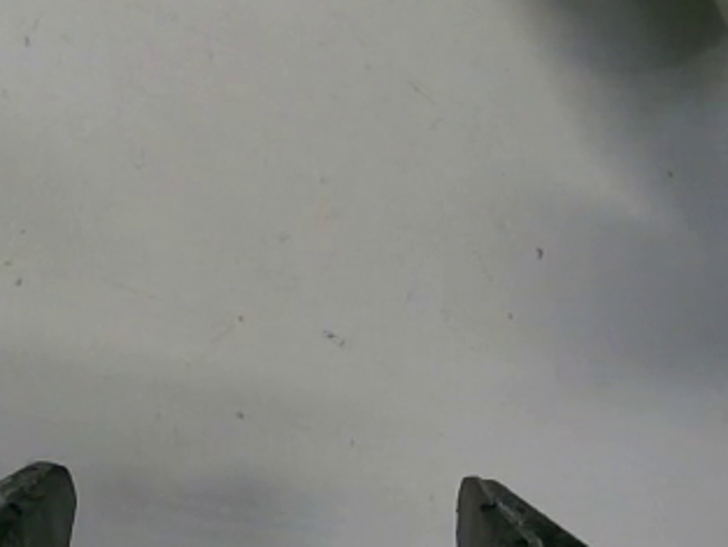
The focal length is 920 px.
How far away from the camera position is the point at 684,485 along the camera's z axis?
314 millimetres

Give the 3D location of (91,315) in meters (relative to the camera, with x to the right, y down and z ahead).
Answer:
(-0.065, 0.010, 0.214)

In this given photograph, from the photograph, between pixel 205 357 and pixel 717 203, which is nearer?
pixel 205 357

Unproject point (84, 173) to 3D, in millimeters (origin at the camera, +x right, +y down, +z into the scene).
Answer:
(-66, -24, 217)

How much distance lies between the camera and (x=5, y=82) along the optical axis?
0.21 metres

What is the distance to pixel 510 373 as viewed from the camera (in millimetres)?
278

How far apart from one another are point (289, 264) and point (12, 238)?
0.07 m

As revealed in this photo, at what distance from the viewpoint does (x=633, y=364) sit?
306mm

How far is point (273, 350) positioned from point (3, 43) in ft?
0.32

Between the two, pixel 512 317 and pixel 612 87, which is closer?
pixel 512 317

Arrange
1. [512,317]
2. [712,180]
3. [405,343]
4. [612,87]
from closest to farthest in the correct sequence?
[405,343], [512,317], [612,87], [712,180]

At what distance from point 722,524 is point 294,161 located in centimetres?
20.2

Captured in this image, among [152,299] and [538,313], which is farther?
[538,313]

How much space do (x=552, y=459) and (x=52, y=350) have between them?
6.17 inches

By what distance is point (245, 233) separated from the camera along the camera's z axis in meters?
0.24

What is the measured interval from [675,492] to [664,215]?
0.09 metres

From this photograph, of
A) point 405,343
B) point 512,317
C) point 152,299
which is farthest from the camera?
point 512,317

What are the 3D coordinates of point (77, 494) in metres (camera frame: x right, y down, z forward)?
(-0.068, 0.052, 0.208)

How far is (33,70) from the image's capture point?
0.699ft

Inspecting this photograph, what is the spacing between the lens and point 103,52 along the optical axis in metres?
0.22

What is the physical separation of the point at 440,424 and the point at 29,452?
11.6 centimetres

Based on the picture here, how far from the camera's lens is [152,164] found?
0.23 meters

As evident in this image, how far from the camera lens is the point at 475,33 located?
0.924 ft
